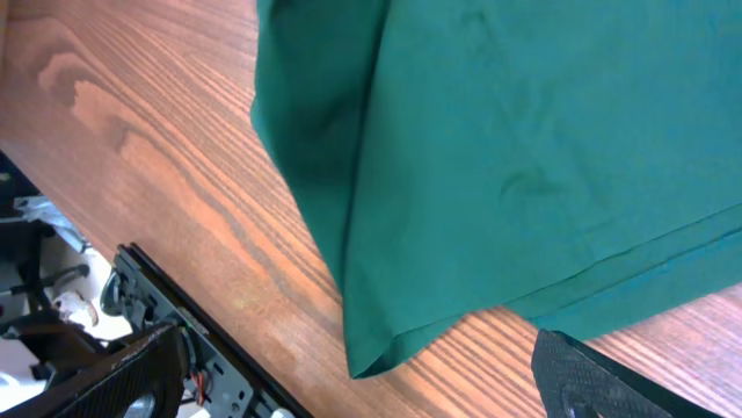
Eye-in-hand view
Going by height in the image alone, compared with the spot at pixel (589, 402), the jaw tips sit higher.
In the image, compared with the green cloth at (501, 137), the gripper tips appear lower.
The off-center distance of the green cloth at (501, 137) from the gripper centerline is 8.4 centimeters to the right.
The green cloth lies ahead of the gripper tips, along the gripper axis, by 16.2 centimeters.
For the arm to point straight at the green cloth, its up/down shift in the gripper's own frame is 1.3 centimeters up.
